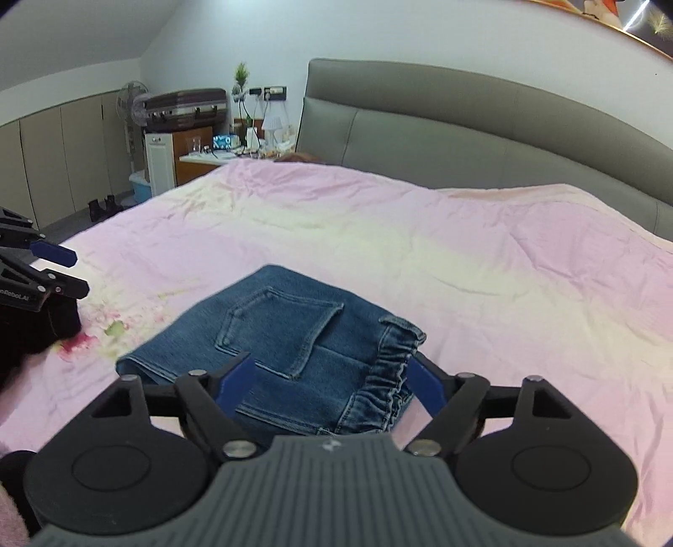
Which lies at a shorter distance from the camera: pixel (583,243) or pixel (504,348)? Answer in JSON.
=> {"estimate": "pixel (504,348)"}
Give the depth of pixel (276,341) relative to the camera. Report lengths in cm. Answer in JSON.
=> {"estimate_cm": 38.1}
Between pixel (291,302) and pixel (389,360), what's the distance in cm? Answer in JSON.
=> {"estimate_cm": 16.6}
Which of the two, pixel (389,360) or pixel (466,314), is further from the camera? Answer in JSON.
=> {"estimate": "pixel (466,314)"}
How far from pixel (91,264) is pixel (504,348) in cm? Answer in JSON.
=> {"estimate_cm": 82.4}
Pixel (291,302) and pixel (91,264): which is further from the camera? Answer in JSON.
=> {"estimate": "pixel (91,264)"}
